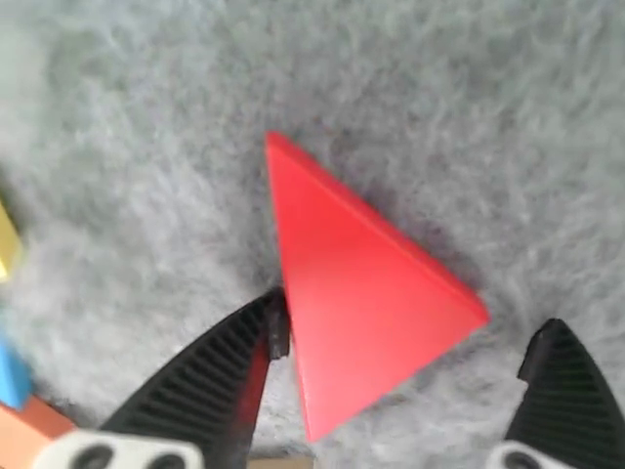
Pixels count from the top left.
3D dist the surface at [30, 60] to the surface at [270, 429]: 12 centimetres
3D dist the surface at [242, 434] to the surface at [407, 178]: 6 centimetres
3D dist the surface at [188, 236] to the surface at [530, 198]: 8 centimetres
